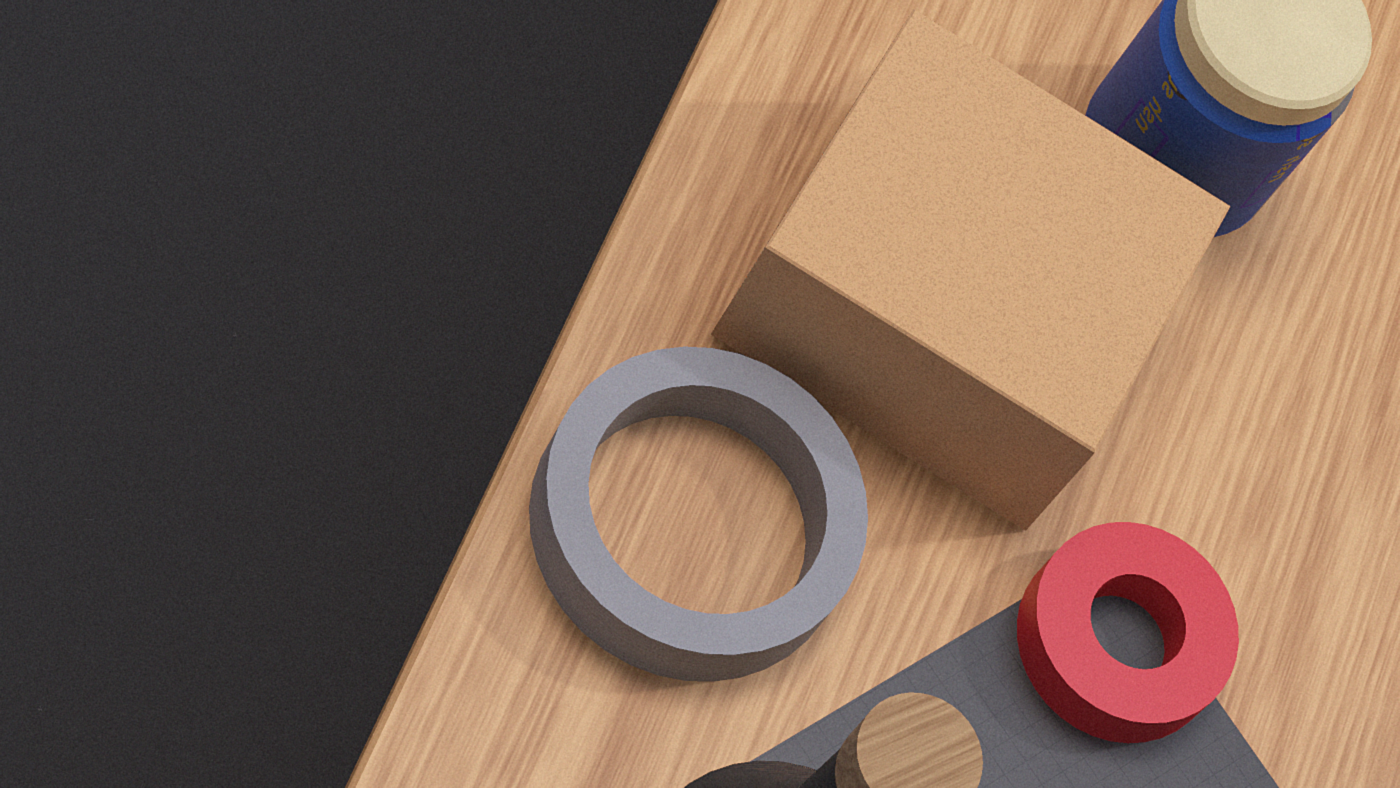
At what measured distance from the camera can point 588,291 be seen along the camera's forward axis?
129.1 centimetres

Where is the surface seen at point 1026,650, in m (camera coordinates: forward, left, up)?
(1.273, -0.102, -0.080)

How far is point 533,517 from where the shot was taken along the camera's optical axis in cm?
124.8

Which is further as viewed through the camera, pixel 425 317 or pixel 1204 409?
pixel 425 317

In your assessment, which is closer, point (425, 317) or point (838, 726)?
point (838, 726)

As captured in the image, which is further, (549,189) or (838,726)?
(549,189)

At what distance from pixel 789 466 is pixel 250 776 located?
73.3cm

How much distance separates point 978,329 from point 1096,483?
0.092 meters

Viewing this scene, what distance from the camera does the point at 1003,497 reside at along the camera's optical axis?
1.287 m

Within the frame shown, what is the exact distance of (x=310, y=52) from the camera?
2.120 m

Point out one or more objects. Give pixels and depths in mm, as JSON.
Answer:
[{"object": "jar", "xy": [1235, 90], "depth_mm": 1274}, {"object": "box", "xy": [973, 272], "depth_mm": 1254}]

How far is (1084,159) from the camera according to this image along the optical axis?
1282 millimetres

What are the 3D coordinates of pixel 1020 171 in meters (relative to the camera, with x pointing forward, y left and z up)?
(1.274, -0.101, 0.070)

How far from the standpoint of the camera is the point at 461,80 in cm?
213.7

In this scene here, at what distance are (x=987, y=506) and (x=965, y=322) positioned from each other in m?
0.077

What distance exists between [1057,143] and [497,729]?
0.257 meters

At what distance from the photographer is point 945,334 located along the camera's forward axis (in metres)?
1.242

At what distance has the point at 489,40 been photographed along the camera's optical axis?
215.1cm
